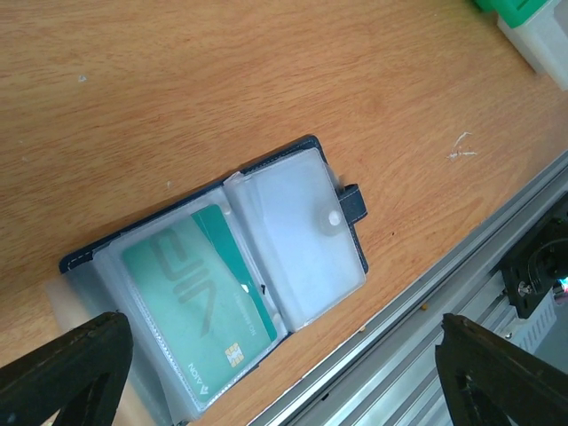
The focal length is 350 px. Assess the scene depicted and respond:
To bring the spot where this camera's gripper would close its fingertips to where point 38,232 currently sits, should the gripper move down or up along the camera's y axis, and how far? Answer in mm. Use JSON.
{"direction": "up", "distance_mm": 25}

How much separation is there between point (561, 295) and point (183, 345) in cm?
45.0

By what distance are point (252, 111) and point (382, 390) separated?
218 millimetres

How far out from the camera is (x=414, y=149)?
0.281 metres

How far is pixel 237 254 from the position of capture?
18.6 cm

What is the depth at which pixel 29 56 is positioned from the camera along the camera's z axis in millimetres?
147

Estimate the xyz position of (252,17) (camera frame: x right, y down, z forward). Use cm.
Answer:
(-1.7, -11.4, 20.4)

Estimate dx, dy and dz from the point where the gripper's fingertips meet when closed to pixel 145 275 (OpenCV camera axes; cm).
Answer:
(-6.2, -0.4, 6.1)

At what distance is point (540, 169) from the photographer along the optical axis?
406 mm

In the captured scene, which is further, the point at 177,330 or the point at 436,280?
the point at 436,280

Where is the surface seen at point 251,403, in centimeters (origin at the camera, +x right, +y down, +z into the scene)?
(-1.7, 11.2, 20.0)

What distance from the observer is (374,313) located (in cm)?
25.5

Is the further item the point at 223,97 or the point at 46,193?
the point at 223,97

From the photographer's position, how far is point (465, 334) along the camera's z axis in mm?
79

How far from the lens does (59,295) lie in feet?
0.495

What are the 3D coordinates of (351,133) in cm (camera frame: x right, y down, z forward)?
(4.9, -5.4, 24.4)

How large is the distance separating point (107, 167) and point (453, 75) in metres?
0.298

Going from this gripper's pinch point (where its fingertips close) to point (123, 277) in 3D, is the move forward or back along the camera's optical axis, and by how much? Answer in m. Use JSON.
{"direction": "forward", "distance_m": 0.055}

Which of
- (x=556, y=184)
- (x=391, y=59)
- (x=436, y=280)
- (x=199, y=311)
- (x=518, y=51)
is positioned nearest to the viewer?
(x=199, y=311)

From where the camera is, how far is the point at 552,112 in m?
0.425

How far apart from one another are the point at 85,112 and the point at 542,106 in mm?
481

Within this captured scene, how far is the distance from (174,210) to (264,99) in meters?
0.088

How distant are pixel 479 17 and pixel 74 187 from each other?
1.267 feet

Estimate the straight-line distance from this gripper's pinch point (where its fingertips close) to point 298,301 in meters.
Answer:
0.111

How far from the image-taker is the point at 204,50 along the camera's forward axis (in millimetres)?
188

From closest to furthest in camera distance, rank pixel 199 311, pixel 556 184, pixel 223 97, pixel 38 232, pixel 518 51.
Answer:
1. pixel 38 232
2. pixel 199 311
3. pixel 223 97
4. pixel 518 51
5. pixel 556 184

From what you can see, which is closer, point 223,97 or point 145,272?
point 145,272
